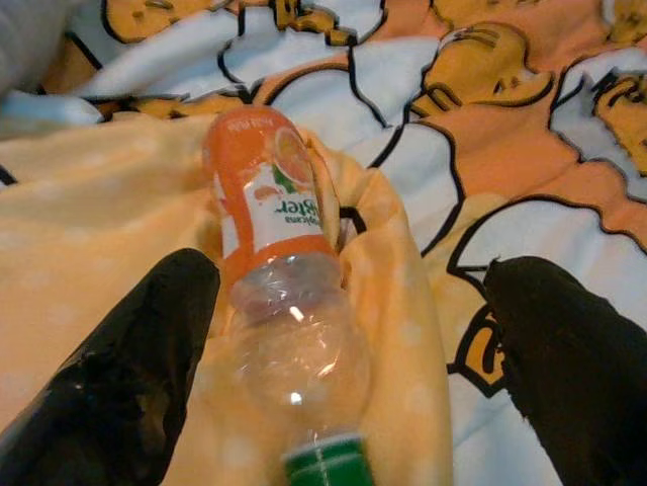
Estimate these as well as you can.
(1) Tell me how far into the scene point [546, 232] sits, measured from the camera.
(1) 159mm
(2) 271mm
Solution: (2) 271mm
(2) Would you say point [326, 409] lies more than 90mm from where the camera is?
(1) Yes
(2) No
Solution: (1) Yes
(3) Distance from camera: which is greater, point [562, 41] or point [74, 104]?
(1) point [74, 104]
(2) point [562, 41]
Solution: (2) point [562, 41]
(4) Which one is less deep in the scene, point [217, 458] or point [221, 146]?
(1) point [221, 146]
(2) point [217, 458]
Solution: (2) point [217, 458]
